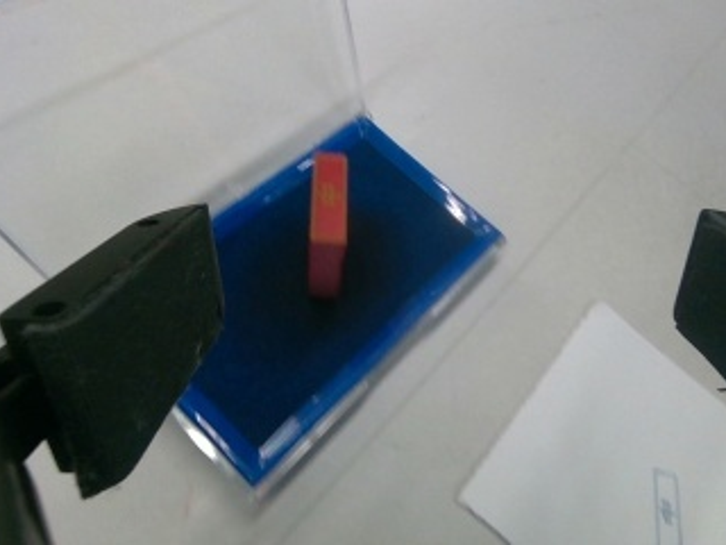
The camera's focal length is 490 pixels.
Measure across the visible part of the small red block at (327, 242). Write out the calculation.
Physical size ≈ 5.0 cm
Edges: (327, 153), (327, 296)
Size in pixels = 296 − 153 = 143 px
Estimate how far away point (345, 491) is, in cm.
16.7
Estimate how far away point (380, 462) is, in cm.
17.3
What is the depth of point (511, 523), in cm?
17.2
